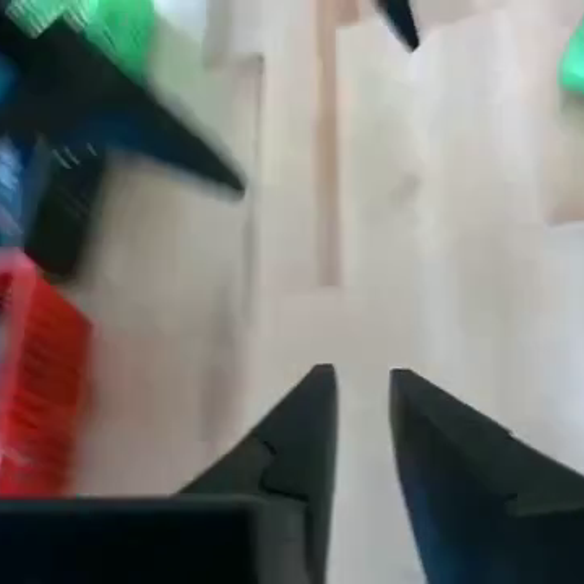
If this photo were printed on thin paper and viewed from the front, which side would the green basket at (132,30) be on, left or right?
left
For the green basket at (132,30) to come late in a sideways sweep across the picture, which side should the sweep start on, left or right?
right
